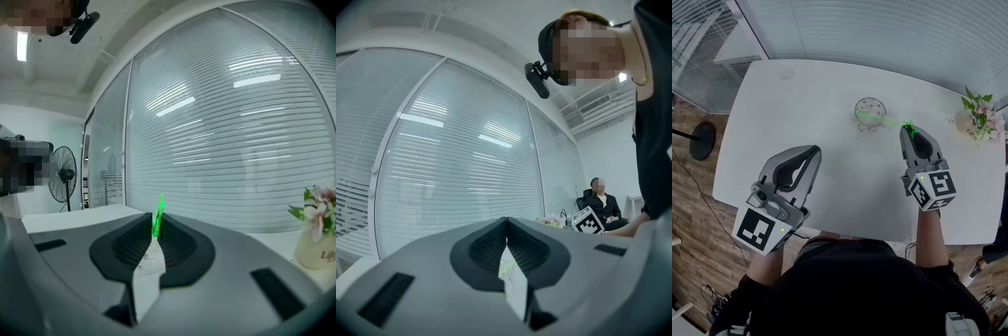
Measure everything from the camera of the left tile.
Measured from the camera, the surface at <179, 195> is 44.8 centimeters away.
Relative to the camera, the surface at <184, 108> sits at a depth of 43.5 centimeters.
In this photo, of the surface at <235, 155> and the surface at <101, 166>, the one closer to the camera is the surface at <235, 155>.
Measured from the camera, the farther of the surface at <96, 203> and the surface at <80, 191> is the surface at <80, 191>.
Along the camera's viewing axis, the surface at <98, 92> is 119.2 centimeters out.
